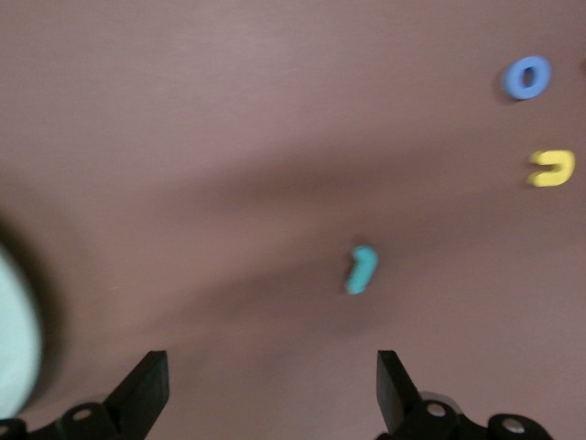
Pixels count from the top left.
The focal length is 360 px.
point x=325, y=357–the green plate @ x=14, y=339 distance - 211 mm
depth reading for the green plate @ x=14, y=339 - 231 mm
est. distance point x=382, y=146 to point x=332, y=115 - 37 mm
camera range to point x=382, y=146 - 225 mm
